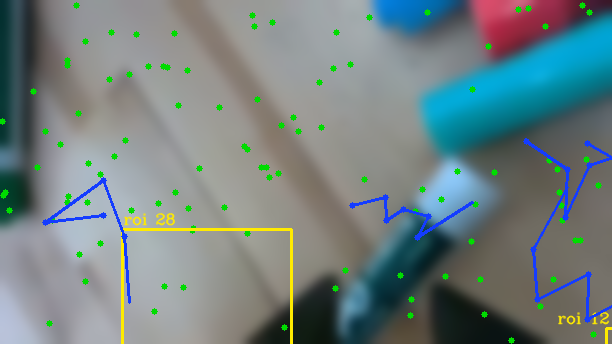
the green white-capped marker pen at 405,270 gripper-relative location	right: 0.3 in, then up: 0.1 in, then forward: 0.4 in
